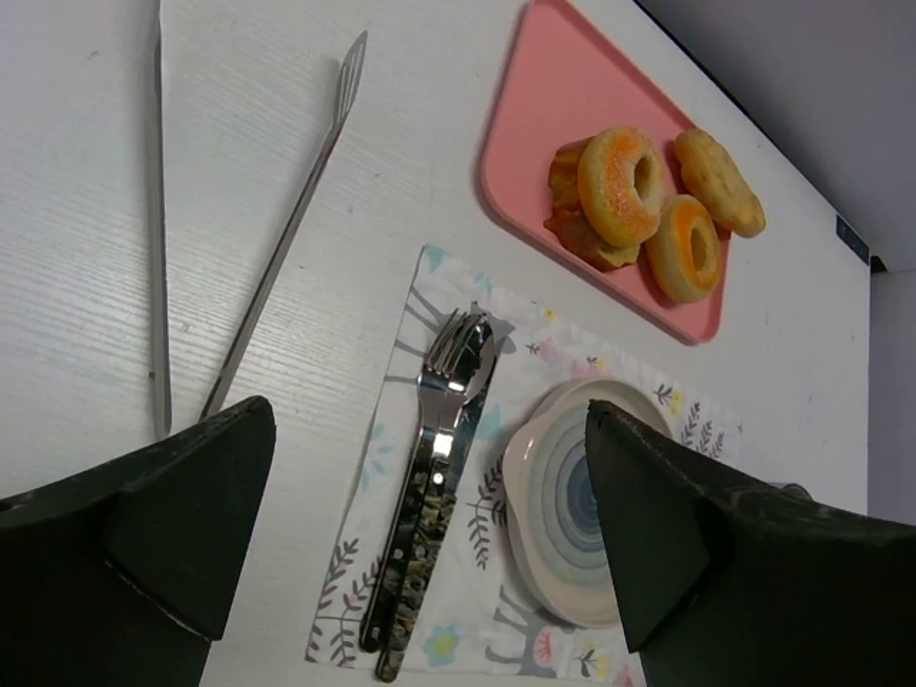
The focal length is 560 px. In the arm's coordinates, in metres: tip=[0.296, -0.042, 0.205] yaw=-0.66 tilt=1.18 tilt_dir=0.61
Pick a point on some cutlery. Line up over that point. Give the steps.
Cutlery: pixel (437, 474)
Spot straight below the gripper: (232, 434)
Error right in the image ~ 0.124 m
Error up in the image ~ -0.021 m
Image right, in the arm's axes = (cos(yaw), sin(yaw)) = (cos(-0.66), sin(-0.66)) = (0.790, -0.613)
Image up, in the arm's axes = (-sin(yaw), cos(yaw)) = (0.613, 0.790)
Move = error right * image right + error up * image up = 0.124 * (0.790, -0.613) + (-0.021) * (0.613, 0.790) = (0.085, -0.093) m
Target = tip + move = (0.296, -0.042) + (0.085, -0.093) = (0.381, -0.135) m
Length of the move = sqrt(0.085**2 + (-0.093)**2) = 0.126 m
Lined up before moving (within 0.02 m)? 0.126 >= 0.02, so no
